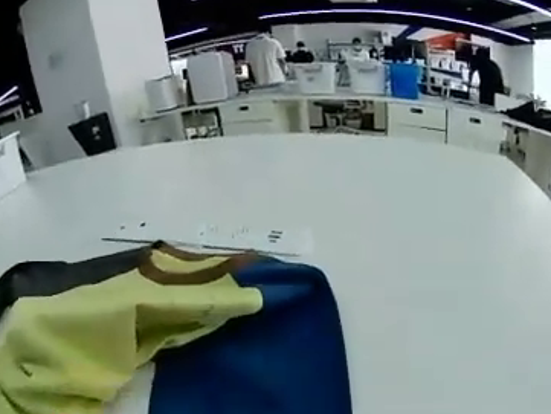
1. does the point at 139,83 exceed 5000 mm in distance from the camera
no
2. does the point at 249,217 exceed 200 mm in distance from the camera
yes
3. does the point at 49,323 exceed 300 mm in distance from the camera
no
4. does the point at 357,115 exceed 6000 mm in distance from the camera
no
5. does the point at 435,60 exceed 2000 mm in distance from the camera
yes
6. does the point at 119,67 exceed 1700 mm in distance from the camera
yes
